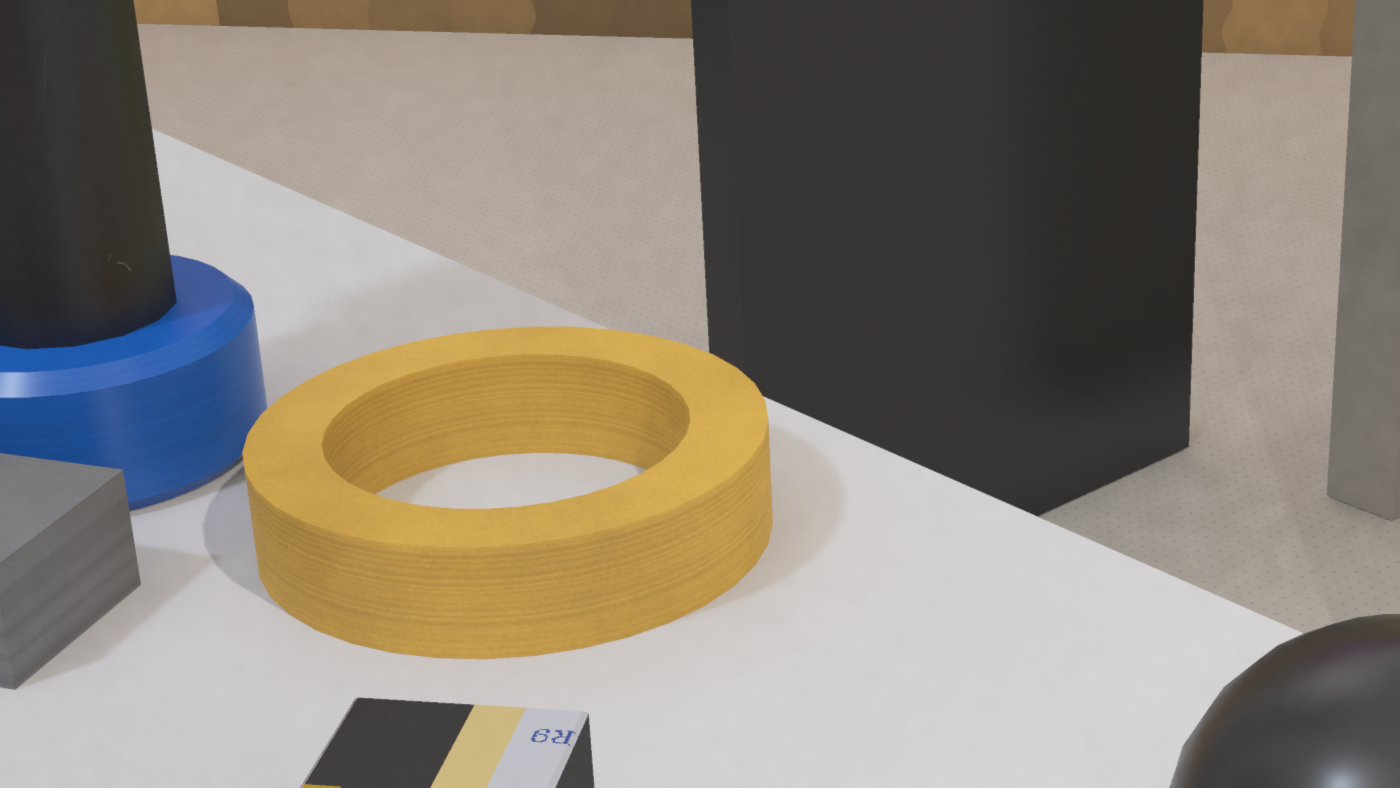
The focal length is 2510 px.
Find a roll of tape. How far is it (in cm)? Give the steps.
Pixel: (510, 555)
Endpoints: (252, 525), (769, 460)
Apparent size = sqrt((769 - 252)^2 + (525 - 460)^2) = 521 px
Physical size ≈ 10.4 cm
Depth = focal length * physical size / apparent size = 2510 * 10.4 / 521 = 50.1 cm
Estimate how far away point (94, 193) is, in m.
0.531
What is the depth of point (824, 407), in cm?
220.6
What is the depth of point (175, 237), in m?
0.705
